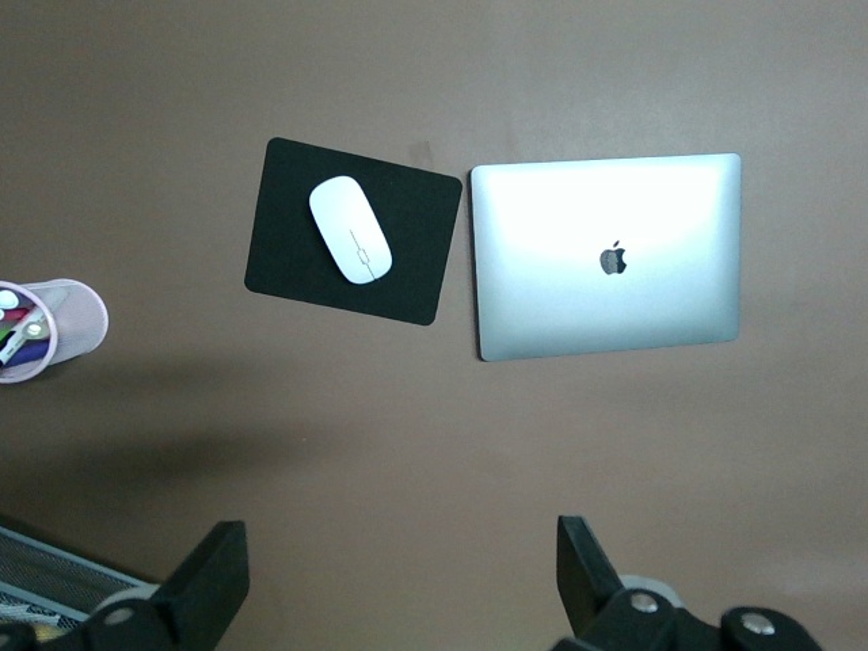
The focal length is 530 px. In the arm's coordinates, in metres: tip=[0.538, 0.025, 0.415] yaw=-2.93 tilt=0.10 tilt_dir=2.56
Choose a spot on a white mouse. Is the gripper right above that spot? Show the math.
White mouse: at (345, 217)
Where the gripper would land: (401, 327)
Offset right in the image ~ -0.055 m
Offset up in the image ~ 0.118 m
Image right, in the arm's axes = (cos(yaw), sin(yaw)) = (cos(-2.93), sin(-2.93)) = (-0.978, -0.210)
Image up, in the arm's axes = (-sin(yaw), cos(yaw)) = (0.210, -0.978)
Move = offset right * image right + offset up * image up = -0.055 * (-0.978, -0.210) + 0.118 * (0.210, -0.978) = (0.079, -0.104) m
New position = tip + move = (0.538, 0.025) + (0.079, -0.104) = (0.617, -0.079) m
Length of the move = sqrt(0.079**2 + (-0.104)**2) = 0.131 m
Lined up (within 0.02 m)? 0.131 >= 0.02, so no
